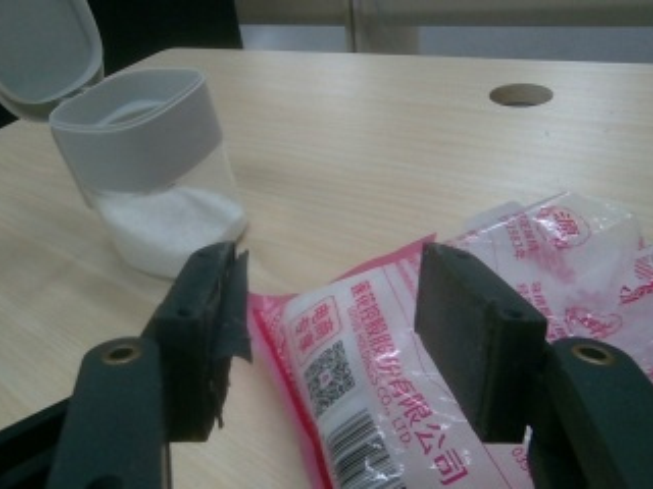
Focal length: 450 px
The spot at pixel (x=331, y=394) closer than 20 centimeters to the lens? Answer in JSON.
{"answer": true}
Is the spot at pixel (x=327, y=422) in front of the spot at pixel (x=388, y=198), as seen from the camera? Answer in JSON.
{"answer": true}
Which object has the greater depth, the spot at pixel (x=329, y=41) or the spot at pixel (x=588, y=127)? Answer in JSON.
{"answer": "spot at pixel (x=329, y=41)"}
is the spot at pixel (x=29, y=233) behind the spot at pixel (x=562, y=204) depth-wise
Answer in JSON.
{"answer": true}
